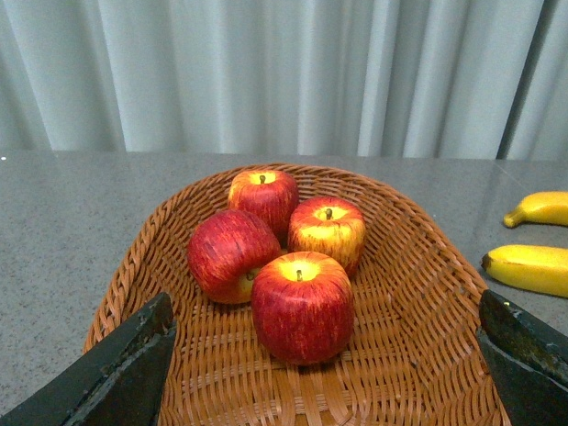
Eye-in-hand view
Operator: Please identify which of the spot at (103, 36) and the spot at (210, 258) is nearest the camera.
Robot: The spot at (210, 258)
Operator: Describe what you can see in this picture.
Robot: A brown wicker basket holding four red and yellow apples sits on a grey speckled surface, with two bananas to its right, a pale curtain-like backdrop behind, and dark gripper fingers at the lower edges.
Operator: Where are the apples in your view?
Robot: The apples are inside the wicker basket.
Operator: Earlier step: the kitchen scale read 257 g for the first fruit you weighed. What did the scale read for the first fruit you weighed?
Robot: The scale read 257 g.
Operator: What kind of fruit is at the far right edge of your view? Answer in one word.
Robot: Banana
Operator: What's the depth to the brown wicker basket at pixel (424, 224)? Report lengths in inches.
Robot: 11.8 inches
